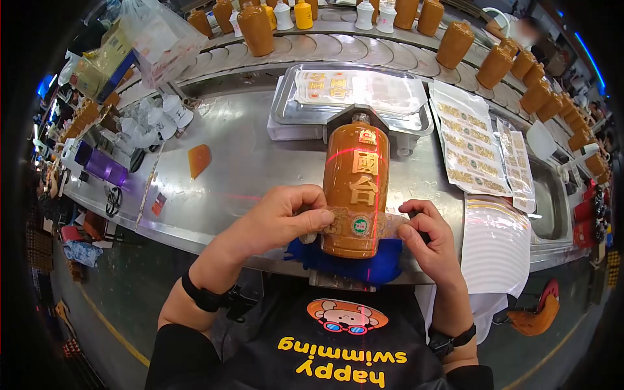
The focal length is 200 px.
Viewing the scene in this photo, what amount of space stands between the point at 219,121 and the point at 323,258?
0.399m

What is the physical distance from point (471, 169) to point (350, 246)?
13.44 inches

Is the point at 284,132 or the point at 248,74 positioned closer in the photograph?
the point at 284,132

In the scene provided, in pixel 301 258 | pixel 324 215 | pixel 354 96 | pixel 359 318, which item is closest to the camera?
pixel 324 215

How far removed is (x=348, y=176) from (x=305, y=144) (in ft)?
0.655

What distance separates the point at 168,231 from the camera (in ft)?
1.115

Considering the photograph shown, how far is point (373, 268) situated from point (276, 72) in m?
0.504

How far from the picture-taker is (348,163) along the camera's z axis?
222mm

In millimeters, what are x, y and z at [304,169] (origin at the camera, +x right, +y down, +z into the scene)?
(-33, -65, 368)

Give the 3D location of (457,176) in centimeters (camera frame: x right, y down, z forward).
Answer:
(27.2, -5.8, 33.2)

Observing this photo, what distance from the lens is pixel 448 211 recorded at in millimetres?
334

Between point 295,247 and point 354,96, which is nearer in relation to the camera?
point 295,247

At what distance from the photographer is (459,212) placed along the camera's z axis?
33.2 centimetres

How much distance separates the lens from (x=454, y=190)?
1.125ft

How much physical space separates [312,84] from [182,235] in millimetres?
412

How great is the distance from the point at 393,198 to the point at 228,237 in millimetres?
277

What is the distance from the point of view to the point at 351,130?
0.248 m

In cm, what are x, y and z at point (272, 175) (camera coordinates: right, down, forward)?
(-9.4, -5.5, 36.9)

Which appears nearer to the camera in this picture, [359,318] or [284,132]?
[359,318]

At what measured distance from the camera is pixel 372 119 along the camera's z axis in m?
0.268

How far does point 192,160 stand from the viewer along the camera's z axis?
382 mm

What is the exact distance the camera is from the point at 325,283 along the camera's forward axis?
0.294 meters

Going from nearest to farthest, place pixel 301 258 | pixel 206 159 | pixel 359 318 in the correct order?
pixel 359 318 < pixel 301 258 < pixel 206 159
